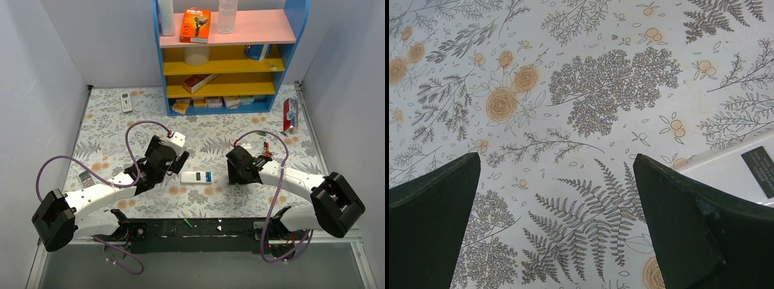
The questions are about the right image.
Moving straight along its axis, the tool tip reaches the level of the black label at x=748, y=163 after 3.0 cm.
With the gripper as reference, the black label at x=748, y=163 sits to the right.
